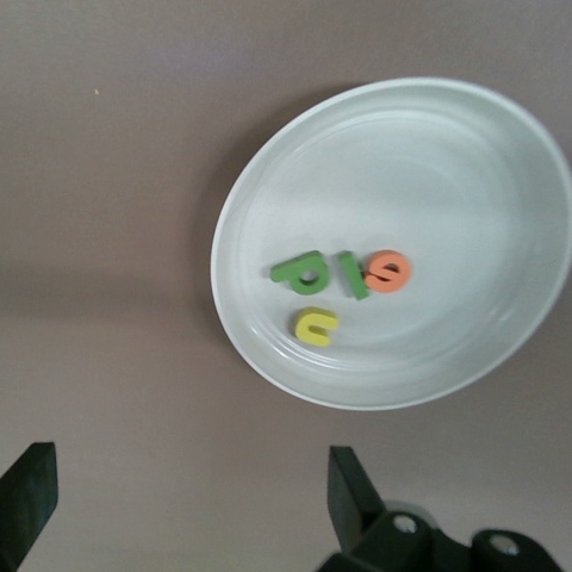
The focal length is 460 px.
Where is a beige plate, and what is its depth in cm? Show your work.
Pixel: (462, 155)
Edge pixels: (224, 329), (564, 159)
Apparent size = sqrt((564 - 224)^2 + (329 - 159)^2) = 380 px
Actual size ≈ 19.6 cm
Distance = focal length * actual size / apparent size = 460 * 19.6 / 380 = 23.7 cm
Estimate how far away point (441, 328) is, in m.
0.29
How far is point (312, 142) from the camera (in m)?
0.24
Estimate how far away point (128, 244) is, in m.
0.28
